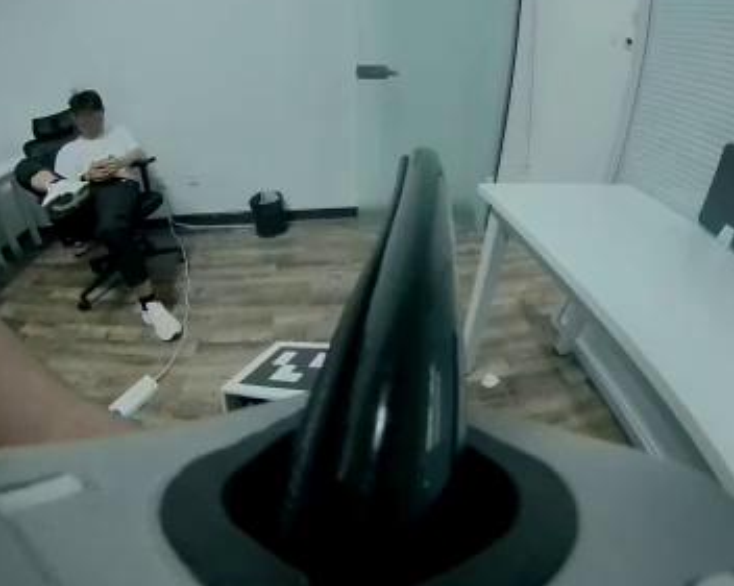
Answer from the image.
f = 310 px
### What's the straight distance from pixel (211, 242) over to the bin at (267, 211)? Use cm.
Around 43.9cm, point to point.

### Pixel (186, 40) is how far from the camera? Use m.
The depth is 1.312m.

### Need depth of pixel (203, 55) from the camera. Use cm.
It's roughly 138.3cm from the lens.

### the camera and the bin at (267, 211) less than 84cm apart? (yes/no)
no

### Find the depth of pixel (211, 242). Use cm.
It's roughly 196.0cm from the lens.

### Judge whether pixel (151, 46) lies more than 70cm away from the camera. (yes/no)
yes

